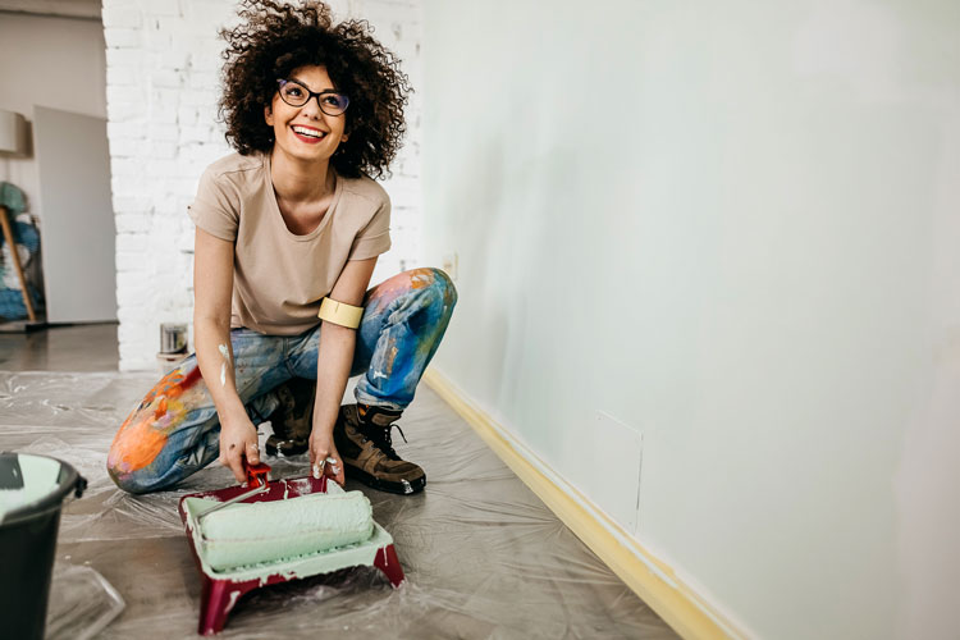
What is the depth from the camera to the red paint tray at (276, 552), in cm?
83.9
